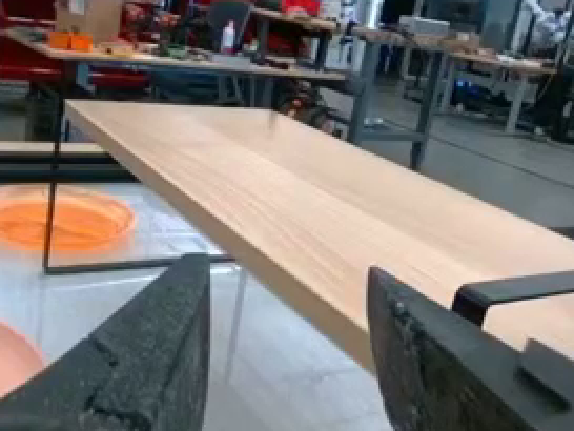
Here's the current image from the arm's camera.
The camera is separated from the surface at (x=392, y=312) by 0.3 ft.
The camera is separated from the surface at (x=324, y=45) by 13.1 ft.
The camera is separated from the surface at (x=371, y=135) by 12.5 ft.
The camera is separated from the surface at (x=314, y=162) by 1.4 ft.
